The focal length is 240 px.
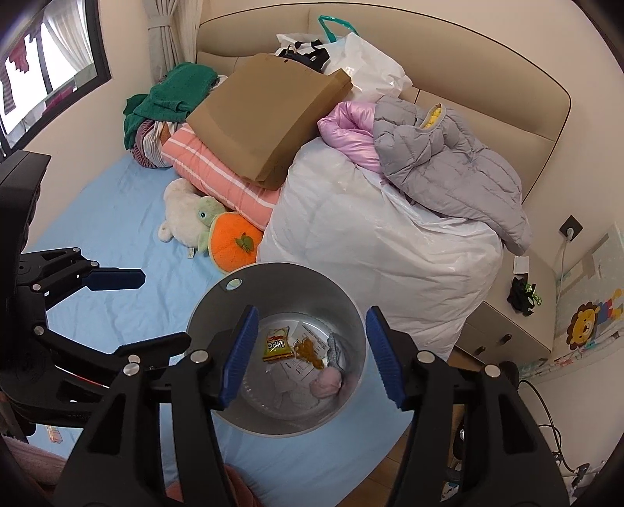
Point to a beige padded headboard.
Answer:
(507, 89)

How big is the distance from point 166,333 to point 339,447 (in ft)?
1.602

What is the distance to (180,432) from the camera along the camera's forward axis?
1.69 inches

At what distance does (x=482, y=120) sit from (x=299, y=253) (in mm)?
619

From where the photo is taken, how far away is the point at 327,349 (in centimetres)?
48.3

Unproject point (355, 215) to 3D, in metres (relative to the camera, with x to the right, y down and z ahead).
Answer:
(0.067, -0.053, 0.357)

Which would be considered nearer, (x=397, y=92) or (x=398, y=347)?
(x=398, y=347)

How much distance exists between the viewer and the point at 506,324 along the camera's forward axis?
0.559 m

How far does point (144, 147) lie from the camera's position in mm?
746

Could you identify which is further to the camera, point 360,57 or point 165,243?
point 165,243

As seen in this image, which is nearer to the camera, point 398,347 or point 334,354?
point 398,347

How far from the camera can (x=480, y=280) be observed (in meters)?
0.325

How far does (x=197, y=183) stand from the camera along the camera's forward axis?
0.632 m

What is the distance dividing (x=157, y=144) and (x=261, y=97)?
0.597 metres

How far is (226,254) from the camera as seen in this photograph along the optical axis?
0.548 meters

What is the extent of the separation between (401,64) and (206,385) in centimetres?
79.7

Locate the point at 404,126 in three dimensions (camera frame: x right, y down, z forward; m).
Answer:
(0.145, -0.194, 0.316)

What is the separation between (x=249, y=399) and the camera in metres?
0.426
